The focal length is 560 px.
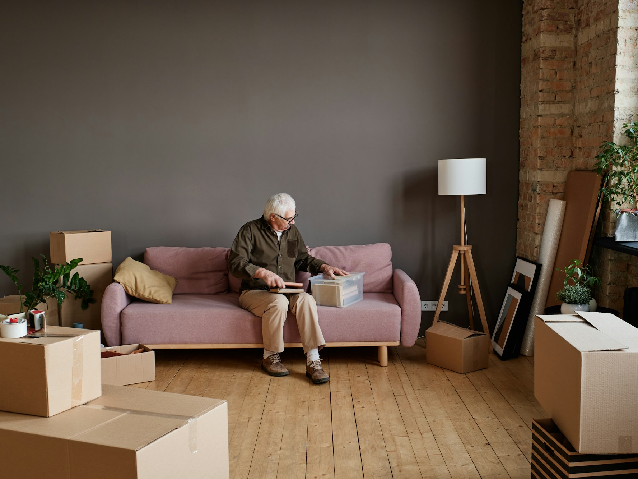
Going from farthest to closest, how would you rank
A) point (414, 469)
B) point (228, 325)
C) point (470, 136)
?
point (470, 136)
point (228, 325)
point (414, 469)

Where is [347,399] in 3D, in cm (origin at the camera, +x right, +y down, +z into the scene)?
(17, 96, 337)

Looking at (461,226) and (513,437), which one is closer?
(513,437)

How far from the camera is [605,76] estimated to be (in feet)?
12.0

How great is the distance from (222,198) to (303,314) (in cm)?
140

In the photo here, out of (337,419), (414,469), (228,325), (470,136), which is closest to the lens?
(414,469)

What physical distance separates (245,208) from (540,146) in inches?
94.0

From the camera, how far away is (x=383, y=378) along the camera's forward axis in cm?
372

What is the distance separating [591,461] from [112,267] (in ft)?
12.1

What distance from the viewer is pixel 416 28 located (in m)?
4.54

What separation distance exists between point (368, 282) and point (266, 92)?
176cm

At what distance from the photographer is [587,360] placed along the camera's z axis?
181cm

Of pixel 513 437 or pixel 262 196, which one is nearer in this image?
pixel 513 437

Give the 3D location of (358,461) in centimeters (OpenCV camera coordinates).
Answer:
(18, 103, 259)

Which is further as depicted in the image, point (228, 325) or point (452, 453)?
point (228, 325)

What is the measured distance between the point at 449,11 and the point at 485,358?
275 cm

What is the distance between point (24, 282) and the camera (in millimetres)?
4714

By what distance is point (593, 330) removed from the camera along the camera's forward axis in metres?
2.03

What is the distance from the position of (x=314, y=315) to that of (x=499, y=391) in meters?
1.28

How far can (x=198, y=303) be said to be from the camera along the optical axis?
13.4ft

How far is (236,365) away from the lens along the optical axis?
3999 millimetres

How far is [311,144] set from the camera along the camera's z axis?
4.63m

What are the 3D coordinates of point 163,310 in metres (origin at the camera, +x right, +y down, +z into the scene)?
(-1.08, 0.49, 3.93)
